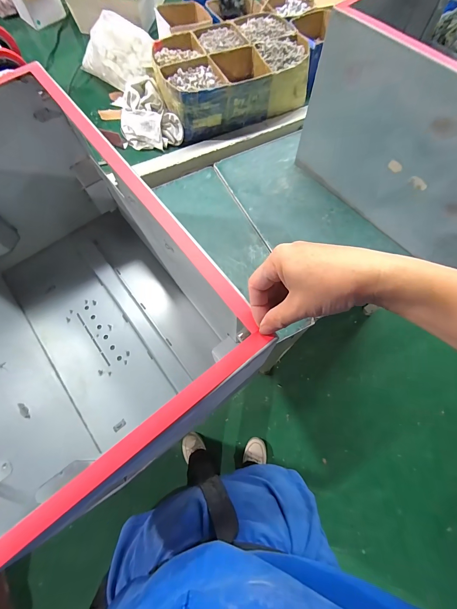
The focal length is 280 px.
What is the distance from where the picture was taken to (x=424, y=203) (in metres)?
0.549

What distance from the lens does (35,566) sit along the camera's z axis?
1.021m

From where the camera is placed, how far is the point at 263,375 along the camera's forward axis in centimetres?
124.8

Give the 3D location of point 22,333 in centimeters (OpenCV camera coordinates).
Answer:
(-40.0, 5.6, 54.5)

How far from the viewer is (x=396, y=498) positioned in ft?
3.637

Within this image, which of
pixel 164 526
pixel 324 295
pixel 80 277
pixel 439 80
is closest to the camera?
pixel 324 295

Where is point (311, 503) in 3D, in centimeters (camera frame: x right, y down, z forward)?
(12.7, 30.5, 42.8)

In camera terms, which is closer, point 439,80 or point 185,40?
point 439,80

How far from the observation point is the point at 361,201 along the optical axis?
2.170ft

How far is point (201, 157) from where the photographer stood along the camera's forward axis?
29.99 inches

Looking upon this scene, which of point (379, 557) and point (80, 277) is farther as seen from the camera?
point (379, 557)

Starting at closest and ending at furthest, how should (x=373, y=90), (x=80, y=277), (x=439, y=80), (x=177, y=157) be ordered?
(x=439, y=80) → (x=373, y=90) → (x=80, y=277) → (x=177, y=157)

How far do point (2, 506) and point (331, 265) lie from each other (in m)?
0.386

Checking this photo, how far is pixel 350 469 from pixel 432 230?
1.005 meters

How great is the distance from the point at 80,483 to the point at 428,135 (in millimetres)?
680

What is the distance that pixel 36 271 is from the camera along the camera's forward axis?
2.079 feet

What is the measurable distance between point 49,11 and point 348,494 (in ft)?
6.980

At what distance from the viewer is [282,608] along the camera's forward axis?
17.9 centimetres

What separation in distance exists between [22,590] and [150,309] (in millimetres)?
1208

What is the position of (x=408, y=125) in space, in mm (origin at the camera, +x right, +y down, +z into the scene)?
(320, -319, 498)

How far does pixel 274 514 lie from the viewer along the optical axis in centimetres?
37.2

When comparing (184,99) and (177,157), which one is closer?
(184,99)

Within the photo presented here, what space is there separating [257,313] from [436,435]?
1.333 m
